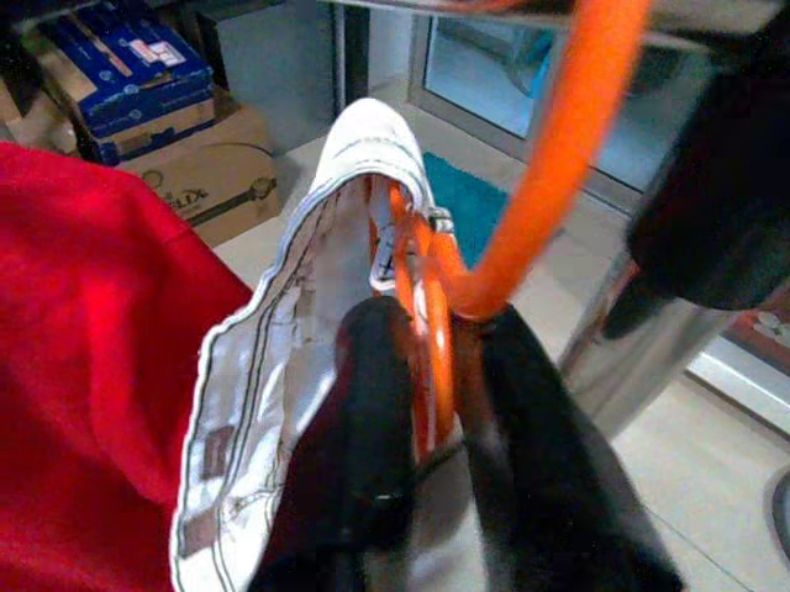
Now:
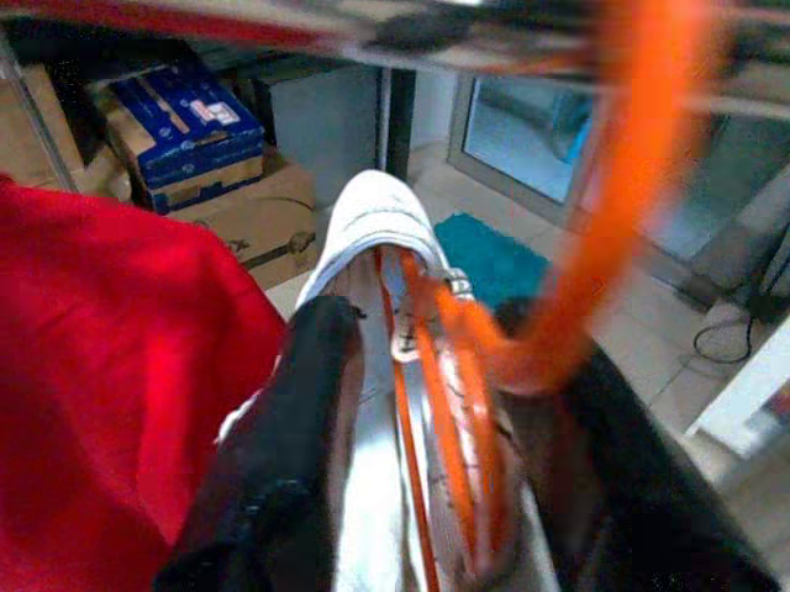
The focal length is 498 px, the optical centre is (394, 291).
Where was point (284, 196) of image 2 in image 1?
[240, 141]
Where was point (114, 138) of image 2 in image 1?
[50, 84]
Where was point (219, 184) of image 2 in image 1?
[170, 130]
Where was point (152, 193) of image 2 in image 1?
[99, 142]
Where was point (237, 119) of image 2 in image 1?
[182, 59]
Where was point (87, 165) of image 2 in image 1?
[24, 115]
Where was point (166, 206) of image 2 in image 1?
[115, 156]
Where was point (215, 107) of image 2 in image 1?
[157, 47]
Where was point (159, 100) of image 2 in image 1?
[96, 40]
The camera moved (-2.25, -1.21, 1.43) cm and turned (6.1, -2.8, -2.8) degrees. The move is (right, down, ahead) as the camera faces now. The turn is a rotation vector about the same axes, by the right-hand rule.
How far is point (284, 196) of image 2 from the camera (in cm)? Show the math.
Same point in image 1: (240, 141)
Lens distortion: small
With the camera's turn undone = (240, 141) rotated by (-6.1, 2.8, 2.8) degrees = (276, 192)
Disparity in x = 276 - 284 = -8 px, too small to triangulate
Estimated depth ≈ 110.7 cm
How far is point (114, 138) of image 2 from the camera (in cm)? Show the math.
Same point in image 1: (50, 84)
Lens distortion: small
With the camera's turn undone = (50, 84) rotated by (-6.1, 2.8, 2.8) degrees = (105, 134)
Disparity in x = 105 - 114 = -9 px, too small to triangulate
Estimated depth ≈ 92.9 cm
